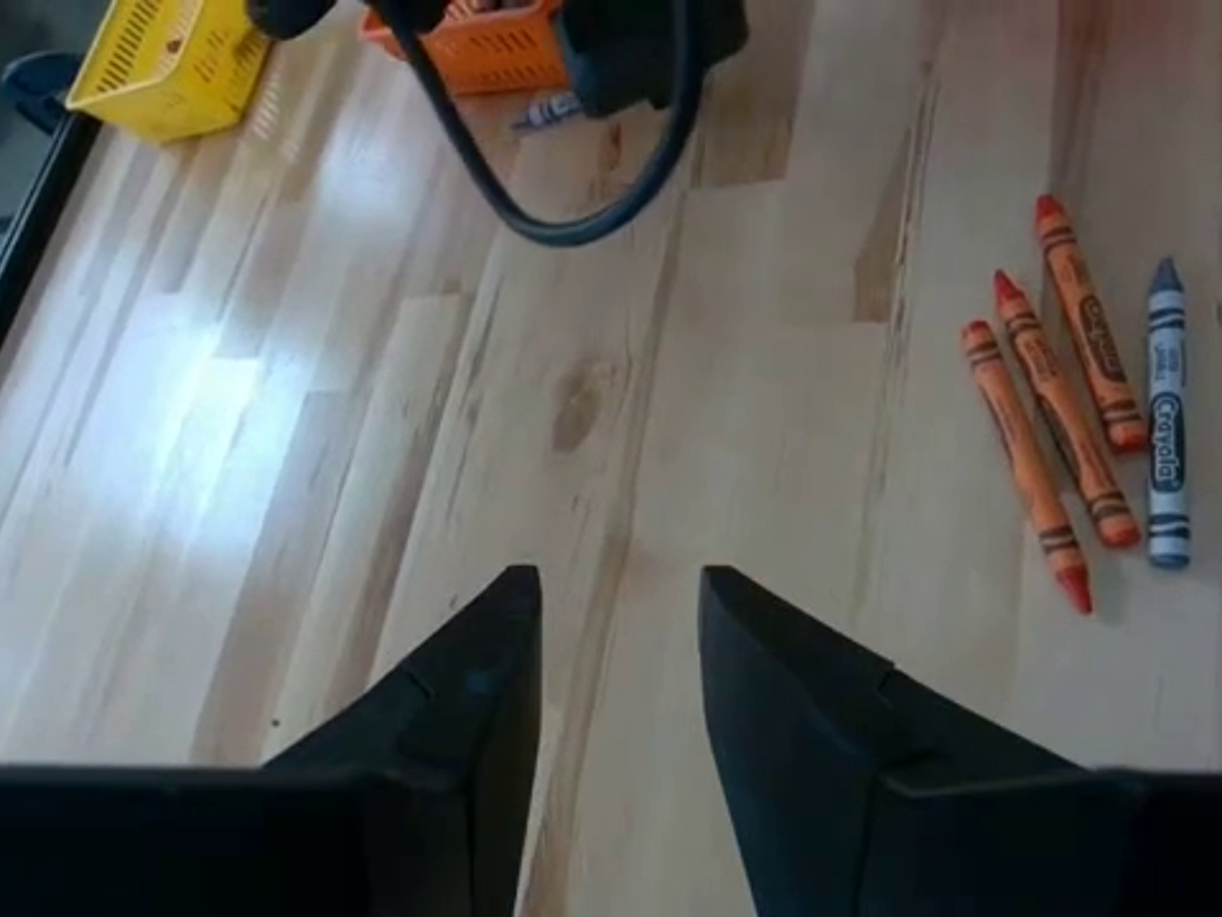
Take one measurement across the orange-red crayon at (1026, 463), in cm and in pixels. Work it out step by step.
True size ~ 9.0 cm
Edges: (971, 325), (1086, 611)
Size in the image = sqrt((1086 - 971)**2 + (611 - 325)**2) = 308 px
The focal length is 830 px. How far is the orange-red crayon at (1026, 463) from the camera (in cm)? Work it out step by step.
Distance from the camera = focal length * true size / size in the image = 830 * 9.0 / 308 = 24.3 cm
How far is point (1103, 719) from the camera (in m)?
0.209
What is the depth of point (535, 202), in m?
0.374
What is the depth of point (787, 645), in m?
0.079
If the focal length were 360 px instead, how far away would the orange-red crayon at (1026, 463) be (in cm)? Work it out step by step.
Distance from the camera = focal length * true size / size in the image = 360 * 9.0 / 308 = 10.5 cm
